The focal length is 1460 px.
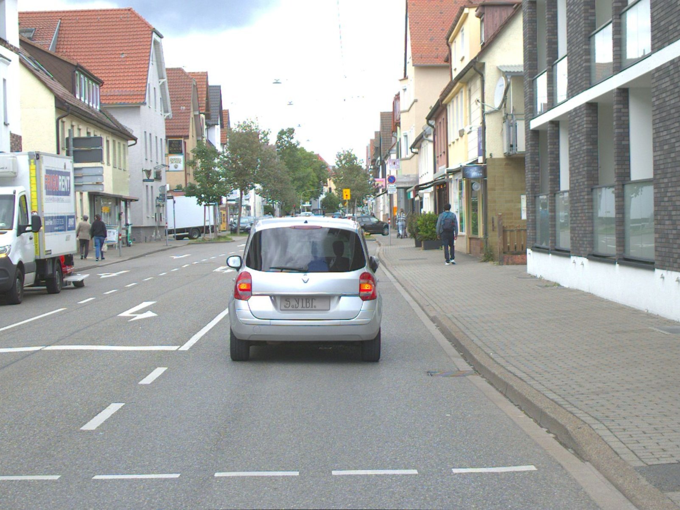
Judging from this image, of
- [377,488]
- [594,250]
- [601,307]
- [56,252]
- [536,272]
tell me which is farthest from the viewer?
[536,272]

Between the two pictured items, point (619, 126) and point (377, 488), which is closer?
point (377, 488)

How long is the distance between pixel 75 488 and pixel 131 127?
6391cm

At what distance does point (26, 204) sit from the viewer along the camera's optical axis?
92.2 feet

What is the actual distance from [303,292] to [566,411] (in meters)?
4.83

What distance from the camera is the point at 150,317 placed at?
22.3 m

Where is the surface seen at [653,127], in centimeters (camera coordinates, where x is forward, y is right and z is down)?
(2243, 482, -194)

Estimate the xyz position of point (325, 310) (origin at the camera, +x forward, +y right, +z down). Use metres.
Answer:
(15.02, -0.15, 0.57)

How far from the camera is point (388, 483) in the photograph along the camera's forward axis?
8.23 metres

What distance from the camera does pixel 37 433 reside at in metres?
10.4

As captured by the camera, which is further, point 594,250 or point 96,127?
point 96,127

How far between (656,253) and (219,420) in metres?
11.4

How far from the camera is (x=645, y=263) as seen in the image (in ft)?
69.7

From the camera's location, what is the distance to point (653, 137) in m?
22.4

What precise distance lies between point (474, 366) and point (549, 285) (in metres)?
13.3

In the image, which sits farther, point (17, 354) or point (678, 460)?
point (17, 354)

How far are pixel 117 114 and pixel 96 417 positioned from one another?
62.0 m

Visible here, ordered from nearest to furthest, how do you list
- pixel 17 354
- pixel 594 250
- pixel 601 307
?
pixel 17 354 < pixel 601 307 < pixel 594 250

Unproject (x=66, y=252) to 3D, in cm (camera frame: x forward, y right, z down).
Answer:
(3016, -567, -5)

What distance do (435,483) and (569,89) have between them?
22.5 m

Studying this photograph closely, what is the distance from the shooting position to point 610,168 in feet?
83.2

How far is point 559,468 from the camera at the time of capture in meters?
8.64

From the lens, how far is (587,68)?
86.5 ft
